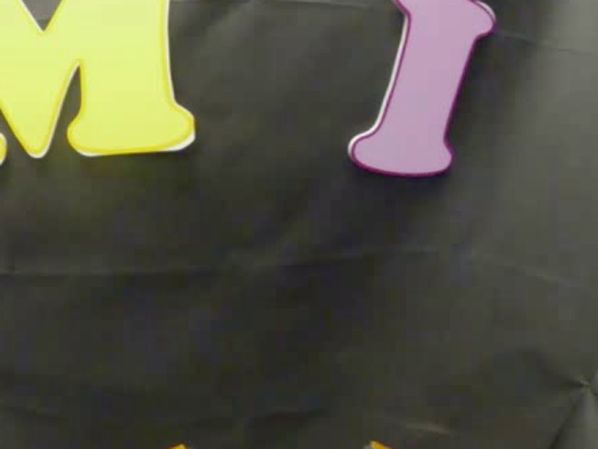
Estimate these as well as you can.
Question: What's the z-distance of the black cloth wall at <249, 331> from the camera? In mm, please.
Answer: 573

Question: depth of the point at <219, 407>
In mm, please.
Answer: 596

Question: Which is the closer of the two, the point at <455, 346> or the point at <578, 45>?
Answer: point at <578, 45>

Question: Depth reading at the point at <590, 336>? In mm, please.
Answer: 506

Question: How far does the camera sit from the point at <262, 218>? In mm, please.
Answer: 533

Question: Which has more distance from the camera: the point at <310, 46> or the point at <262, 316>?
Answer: point at <262, 316>

